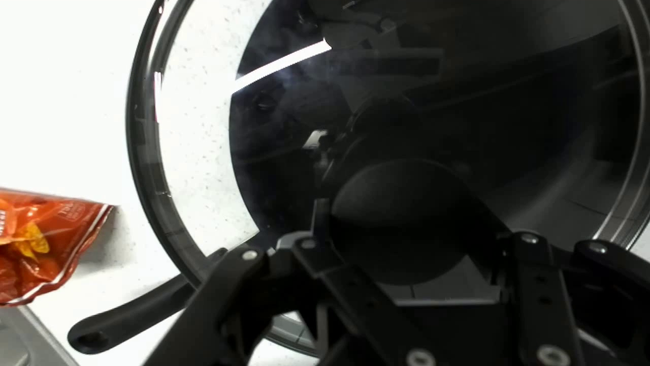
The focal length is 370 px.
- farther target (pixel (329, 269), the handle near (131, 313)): The handle near (131, 313)
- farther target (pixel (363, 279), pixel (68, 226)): Pixel (68, 226)
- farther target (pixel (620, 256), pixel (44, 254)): Pixel (44, 254)
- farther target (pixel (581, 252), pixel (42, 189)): Pixel (42, 189)
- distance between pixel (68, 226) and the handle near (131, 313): 103mm
